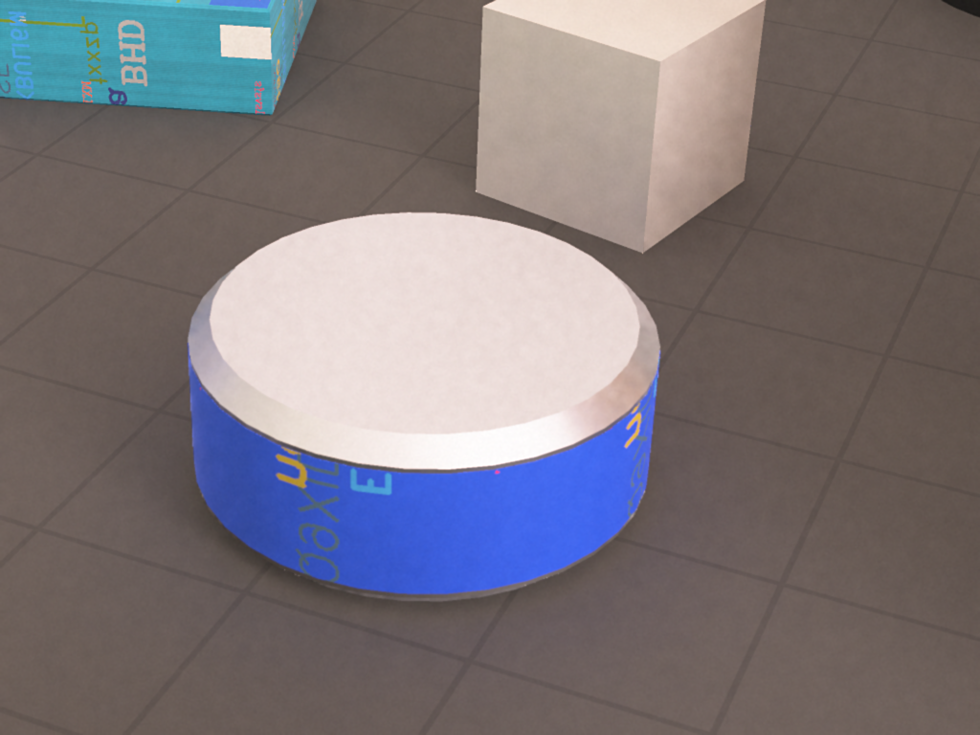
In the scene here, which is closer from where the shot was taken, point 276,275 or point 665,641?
point 665,641

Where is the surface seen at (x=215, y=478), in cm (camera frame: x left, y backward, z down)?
(4.8, -33.7, 2.0)

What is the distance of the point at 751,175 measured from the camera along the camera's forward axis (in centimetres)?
47.5

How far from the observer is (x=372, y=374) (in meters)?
0.33

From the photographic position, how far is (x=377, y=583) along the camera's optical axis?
0.33 meters

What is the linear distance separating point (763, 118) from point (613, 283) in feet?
0.53

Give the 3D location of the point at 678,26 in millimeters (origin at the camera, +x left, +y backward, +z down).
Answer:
(-42, -431, -77)

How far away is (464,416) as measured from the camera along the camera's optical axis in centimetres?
31.8

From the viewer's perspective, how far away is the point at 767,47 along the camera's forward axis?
0.54 meters

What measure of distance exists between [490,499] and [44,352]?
0.12 meters

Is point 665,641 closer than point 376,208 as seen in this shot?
Yes

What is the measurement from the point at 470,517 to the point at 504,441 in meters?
0.01

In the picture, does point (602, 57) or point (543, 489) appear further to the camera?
point (602, 57)

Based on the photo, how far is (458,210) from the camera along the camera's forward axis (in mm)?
454

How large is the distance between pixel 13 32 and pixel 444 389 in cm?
21.5

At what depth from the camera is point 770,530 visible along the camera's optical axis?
1.158ft

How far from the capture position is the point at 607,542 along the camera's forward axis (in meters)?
0.34

